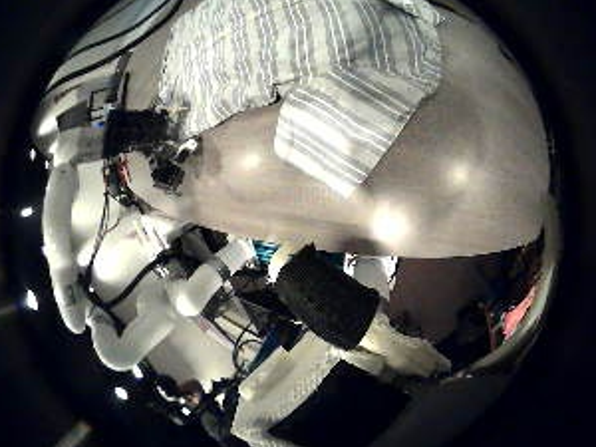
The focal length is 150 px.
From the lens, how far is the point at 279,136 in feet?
0.73

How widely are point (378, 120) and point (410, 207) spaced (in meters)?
0.14

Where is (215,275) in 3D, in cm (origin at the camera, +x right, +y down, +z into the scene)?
(-25.4, 16.4, 41.6)

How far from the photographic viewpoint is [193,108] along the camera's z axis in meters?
0.24

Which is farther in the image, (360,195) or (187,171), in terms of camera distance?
(187,171)

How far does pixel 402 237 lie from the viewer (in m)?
0.24

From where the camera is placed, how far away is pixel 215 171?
1.077 feet

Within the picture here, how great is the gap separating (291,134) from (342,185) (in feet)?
0.38

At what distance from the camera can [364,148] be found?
0.19 m

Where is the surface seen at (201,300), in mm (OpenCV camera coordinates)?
(-266, 223, 346)

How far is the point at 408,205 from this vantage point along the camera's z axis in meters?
0.21

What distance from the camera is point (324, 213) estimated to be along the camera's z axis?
27.8cm

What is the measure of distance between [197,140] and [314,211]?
1.136 feet

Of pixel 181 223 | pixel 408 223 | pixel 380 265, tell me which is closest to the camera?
pixel 408 223

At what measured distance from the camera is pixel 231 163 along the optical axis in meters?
0.30

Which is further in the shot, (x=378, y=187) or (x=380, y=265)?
(x=380, y=265)

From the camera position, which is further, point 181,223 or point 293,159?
point 181,223

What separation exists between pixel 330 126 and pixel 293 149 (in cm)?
7.1

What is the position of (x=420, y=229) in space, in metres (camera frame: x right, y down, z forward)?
(0.215, 0.013, 0.222)

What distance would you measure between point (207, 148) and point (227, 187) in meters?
0.11

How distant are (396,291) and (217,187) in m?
1.64

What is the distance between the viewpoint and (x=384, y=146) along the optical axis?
17.8cm

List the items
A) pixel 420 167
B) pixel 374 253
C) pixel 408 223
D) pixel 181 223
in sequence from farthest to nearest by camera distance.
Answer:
1. pixel 181 223
2. pixel 374 253
3. pixel 408 223
4. pixel 420 167
